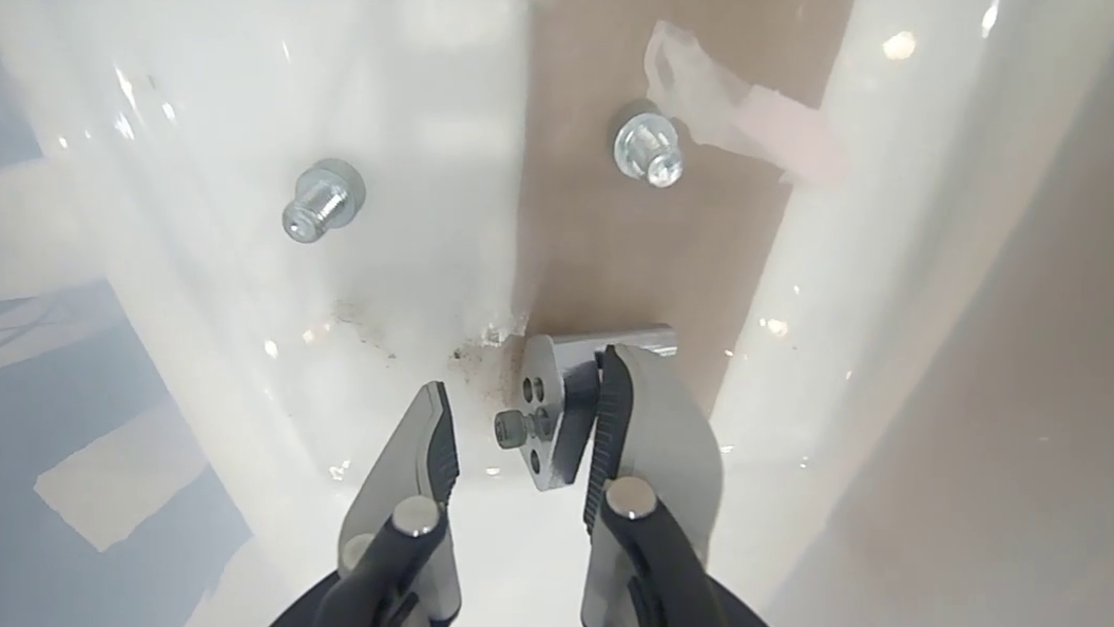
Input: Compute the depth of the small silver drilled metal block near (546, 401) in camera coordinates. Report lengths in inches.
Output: 4.9in
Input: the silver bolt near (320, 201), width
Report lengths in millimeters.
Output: 12mm
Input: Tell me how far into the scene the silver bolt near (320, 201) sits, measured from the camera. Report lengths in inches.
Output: 3.8in
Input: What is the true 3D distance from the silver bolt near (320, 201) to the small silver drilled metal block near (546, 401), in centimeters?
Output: 6.7cm
